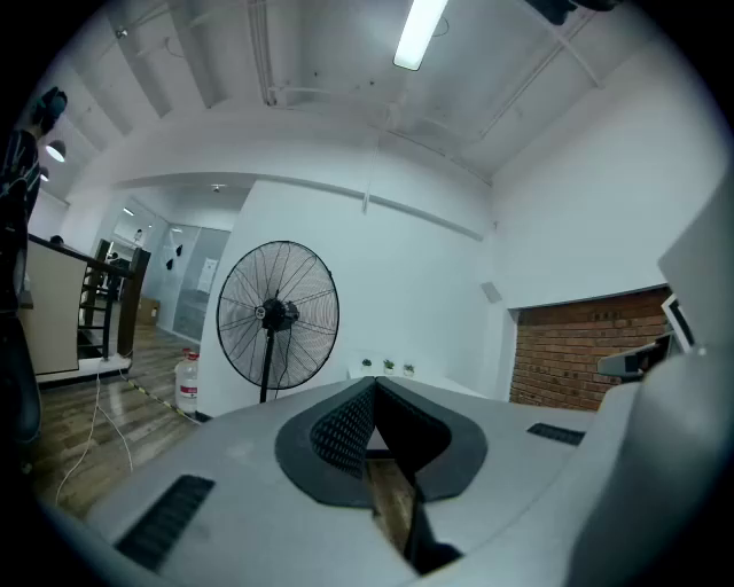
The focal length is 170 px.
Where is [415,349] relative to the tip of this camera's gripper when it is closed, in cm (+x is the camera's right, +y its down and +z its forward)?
(33.6, 36.4, 113.7)

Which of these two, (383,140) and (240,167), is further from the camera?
(383,140)

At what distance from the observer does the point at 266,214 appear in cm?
116.6

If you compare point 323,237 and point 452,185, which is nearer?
point 323,237

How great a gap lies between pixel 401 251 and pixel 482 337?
3.480 feet

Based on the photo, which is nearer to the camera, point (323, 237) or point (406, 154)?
point (323, 237)

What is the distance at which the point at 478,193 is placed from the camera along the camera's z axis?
1.597 metres

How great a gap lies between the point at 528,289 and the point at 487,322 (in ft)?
1.534

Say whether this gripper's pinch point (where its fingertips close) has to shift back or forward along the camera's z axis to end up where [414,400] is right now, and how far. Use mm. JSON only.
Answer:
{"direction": "back", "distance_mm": 35}

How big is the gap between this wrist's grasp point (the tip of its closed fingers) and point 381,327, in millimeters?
1127

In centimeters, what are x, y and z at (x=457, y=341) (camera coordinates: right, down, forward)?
(72.5, 39.6, 133.0)

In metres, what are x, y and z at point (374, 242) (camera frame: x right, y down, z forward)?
(0.035, -0.397, 1.307)

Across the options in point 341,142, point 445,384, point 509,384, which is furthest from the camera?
point 341,142

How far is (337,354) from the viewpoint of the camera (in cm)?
112.8

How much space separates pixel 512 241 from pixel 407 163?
4.131 ft

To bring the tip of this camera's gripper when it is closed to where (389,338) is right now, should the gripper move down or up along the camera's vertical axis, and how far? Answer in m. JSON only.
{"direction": "down", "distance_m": 0.272}

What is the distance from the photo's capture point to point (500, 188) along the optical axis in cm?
149.3

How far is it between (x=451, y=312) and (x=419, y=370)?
21.32 inches

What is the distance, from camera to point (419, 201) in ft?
4.573

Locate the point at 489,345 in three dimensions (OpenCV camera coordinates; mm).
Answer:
(1076, 471, 1354)

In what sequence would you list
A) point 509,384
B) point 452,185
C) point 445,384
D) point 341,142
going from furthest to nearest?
point 452,185
point 341,142
point 509,384
point 445,384

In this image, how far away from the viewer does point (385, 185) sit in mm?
1354

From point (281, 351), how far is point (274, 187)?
1294mm

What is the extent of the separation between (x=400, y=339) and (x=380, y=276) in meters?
0.490

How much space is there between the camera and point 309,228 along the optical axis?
47.95 inches

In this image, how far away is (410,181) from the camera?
1.414 metres

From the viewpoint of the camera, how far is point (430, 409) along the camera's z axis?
0.066 meters
